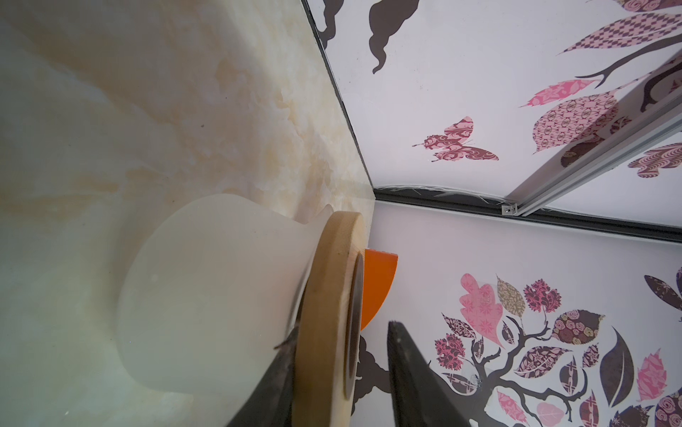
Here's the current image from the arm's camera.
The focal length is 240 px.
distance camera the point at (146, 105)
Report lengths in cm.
11.1 cm.
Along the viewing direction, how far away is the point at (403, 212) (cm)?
79.6 cm.
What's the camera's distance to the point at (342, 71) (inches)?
14.1 in.
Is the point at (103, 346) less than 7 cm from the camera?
No.
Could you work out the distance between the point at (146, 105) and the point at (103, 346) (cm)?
10.4 cm.
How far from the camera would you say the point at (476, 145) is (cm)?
50.2 cm.
